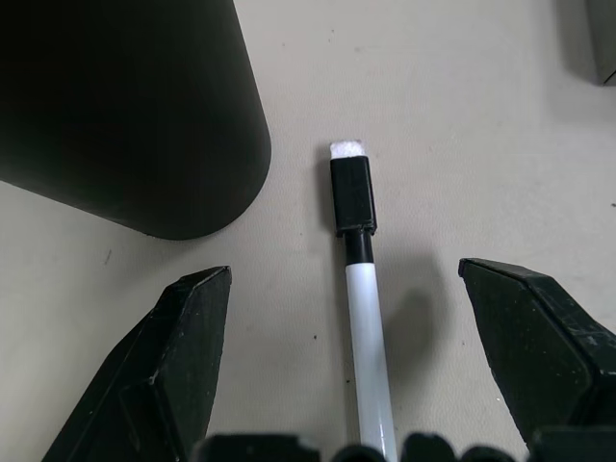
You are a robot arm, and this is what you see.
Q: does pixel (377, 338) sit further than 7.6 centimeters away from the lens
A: yes
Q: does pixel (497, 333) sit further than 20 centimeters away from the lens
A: no
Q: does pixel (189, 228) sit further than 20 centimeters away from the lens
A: no
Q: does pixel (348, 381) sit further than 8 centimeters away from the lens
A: yes
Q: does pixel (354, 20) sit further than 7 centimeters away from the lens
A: yes
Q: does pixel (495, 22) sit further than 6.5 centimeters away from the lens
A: yes
